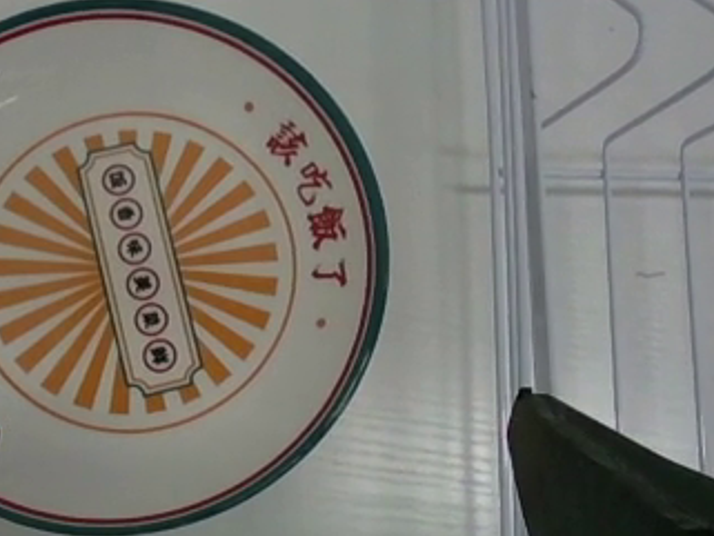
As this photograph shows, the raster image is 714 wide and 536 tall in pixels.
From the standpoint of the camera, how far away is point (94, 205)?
0.33 meters

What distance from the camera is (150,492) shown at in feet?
1.01

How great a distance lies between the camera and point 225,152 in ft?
1.12

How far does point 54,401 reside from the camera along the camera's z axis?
313 millimetres

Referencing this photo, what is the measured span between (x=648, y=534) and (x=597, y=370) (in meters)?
0.26

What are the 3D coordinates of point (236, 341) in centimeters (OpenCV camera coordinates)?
(-4.6, 2.8, 32.6)

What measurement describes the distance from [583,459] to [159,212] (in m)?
0.24

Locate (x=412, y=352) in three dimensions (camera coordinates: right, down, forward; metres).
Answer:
(0.021, 0.033, 0.339)

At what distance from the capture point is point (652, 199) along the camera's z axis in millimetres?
367

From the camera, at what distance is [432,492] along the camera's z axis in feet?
1.08

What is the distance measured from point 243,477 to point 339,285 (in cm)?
7.9

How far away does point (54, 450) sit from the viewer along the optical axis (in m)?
0.31

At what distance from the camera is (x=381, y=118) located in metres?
0.36

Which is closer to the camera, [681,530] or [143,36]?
[681,530]

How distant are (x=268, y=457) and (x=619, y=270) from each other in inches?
6.29

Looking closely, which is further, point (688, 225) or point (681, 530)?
point (688, 225)

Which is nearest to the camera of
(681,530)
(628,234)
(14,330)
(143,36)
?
(681,530)

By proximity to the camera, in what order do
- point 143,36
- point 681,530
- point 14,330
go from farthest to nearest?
point 143,36 → point 14,330 → point 681,530

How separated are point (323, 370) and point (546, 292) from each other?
0.10 meters

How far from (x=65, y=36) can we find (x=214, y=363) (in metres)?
0.14

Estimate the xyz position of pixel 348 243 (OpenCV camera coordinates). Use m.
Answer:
(-0.004, -0.009, 0.331)

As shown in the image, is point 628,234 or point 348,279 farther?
point 628,234

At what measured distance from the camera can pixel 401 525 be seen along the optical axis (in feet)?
1.06
